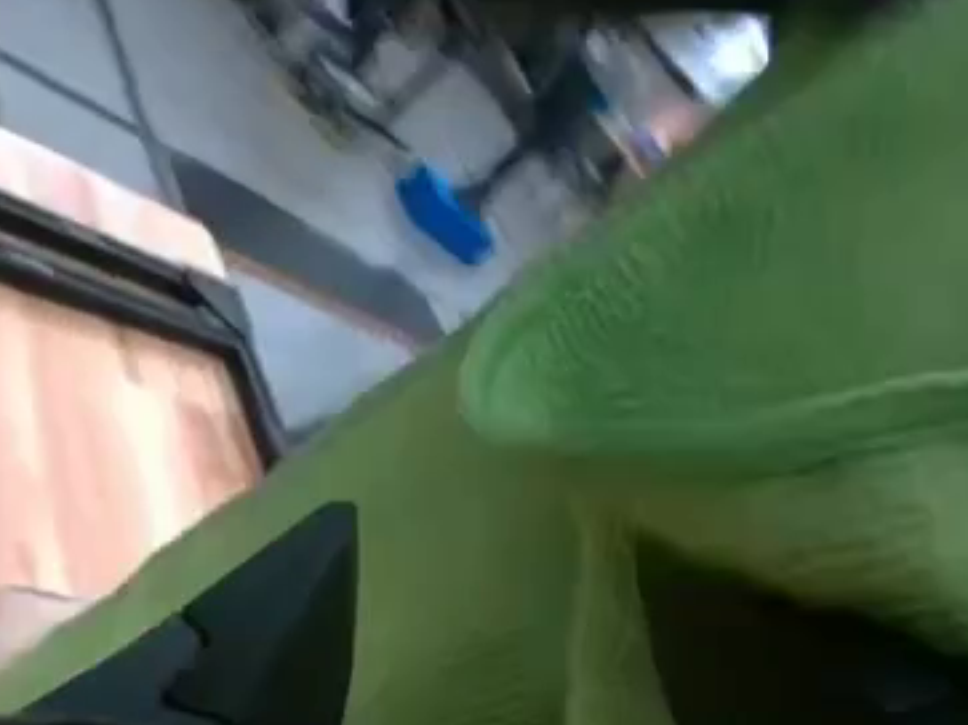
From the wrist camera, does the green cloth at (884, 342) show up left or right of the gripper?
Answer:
right
